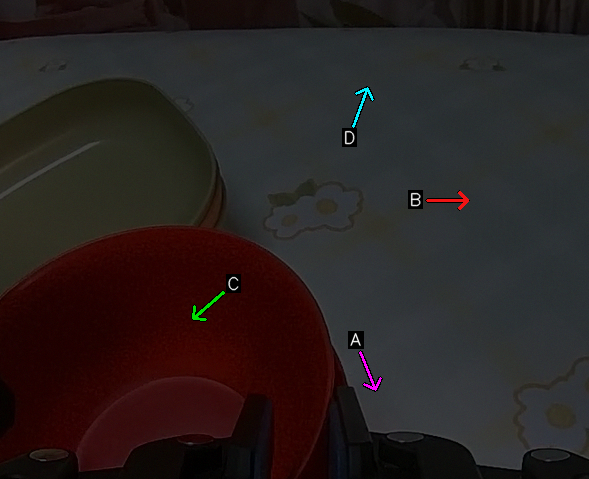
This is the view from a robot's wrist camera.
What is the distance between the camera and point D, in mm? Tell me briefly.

Its depth is about 381 mm.

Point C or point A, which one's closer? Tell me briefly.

Point C is closer to the camera.

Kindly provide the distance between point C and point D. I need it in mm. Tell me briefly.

My estimate is 232 mm.

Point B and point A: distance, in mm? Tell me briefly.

My estimate is 107 mm.

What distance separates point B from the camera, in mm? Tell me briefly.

Around 301 mm.

